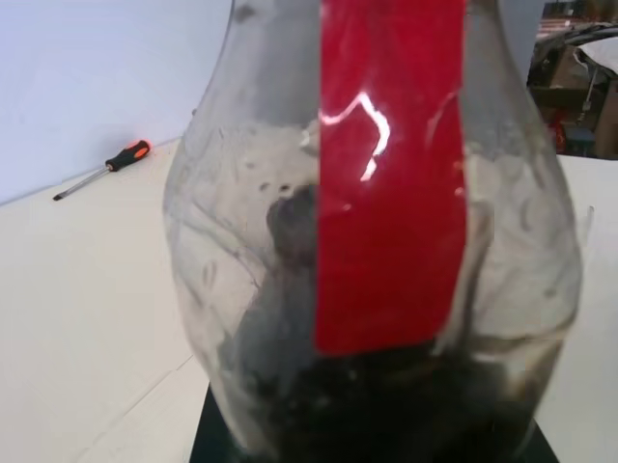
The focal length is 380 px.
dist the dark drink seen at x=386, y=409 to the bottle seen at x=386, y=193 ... 0.041 meters
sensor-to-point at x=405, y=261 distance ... 0.079 meters
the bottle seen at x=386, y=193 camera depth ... 0.077 meters
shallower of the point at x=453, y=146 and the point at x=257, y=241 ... the point at x=453, y=146
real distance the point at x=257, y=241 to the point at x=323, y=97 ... 0.072 meters
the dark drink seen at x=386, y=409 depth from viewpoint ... 0.070 meters
